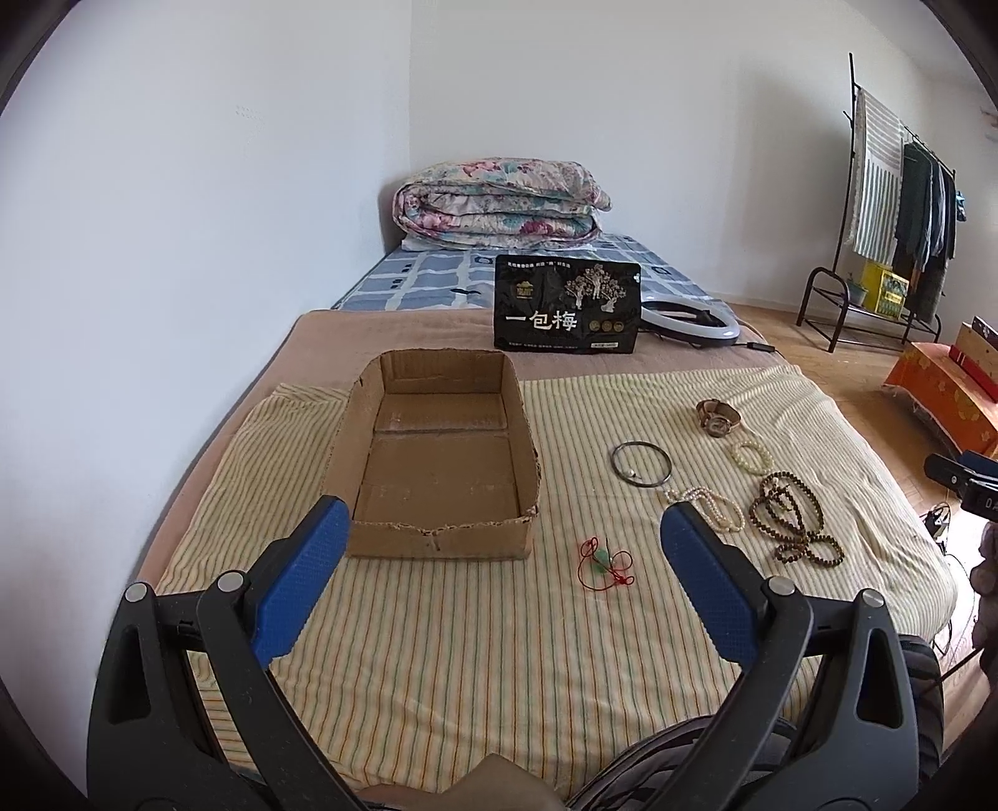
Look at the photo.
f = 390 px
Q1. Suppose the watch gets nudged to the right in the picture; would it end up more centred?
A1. no

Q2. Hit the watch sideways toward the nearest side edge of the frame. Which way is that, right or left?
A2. right

